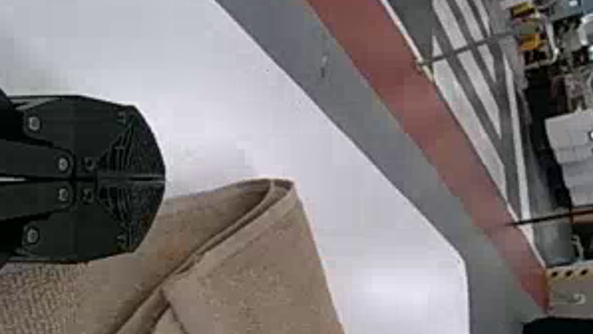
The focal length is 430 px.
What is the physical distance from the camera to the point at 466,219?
3.597 m

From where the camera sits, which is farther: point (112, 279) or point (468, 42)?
point (468, 42)

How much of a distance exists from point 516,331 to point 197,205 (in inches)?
187.12

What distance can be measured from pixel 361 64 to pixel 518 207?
3.863 meters

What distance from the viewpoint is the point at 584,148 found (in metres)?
7.590

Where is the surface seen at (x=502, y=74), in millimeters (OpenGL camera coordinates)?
(3137, 1409, -6485)

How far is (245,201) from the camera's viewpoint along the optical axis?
295 mm

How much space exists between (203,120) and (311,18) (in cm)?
203.9

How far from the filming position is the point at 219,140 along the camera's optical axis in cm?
32.6

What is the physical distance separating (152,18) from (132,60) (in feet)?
0.130

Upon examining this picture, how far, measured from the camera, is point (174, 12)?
12.49 inches

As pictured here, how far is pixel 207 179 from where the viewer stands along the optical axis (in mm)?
308

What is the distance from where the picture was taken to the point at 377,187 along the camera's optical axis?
1.699ft

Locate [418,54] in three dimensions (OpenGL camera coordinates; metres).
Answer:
(0.974, 0.893, -3.417)

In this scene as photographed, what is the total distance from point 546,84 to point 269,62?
8517 millimetres

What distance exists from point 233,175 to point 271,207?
60mm

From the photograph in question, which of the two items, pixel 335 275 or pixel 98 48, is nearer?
pixel 98 48

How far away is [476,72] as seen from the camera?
16.693 ft

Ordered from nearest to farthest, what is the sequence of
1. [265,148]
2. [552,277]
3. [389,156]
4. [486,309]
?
[265,148], [389,156], [486,309], [552,277]

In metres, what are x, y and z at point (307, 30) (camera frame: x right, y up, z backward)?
(0.056, 0.679, -2.164)

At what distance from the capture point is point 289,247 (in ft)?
0.948

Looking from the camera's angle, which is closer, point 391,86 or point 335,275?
point 335,275

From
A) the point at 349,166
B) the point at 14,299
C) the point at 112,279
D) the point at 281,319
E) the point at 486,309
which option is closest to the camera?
the point at 14,299
